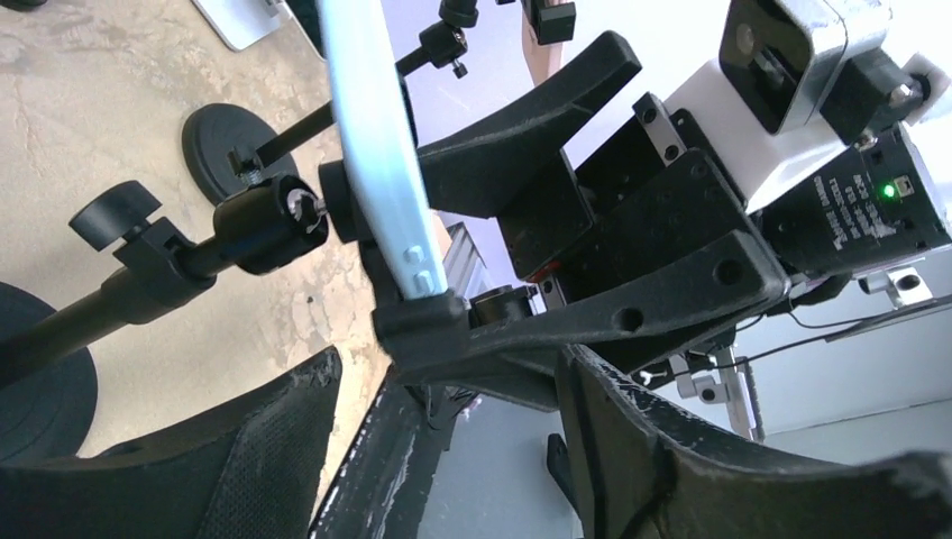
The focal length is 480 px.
(1) How much further along its pointing direction must the tool tip go to reach the level of the stand near column 47, row 404 in millimeters?
Solution: 27 millimetres.
(2) How far laterally do the gripper fingers have to travel to be aligned with the stand near column 47, row 404 in millimeters?
Solution: Left: 202 millimetres.
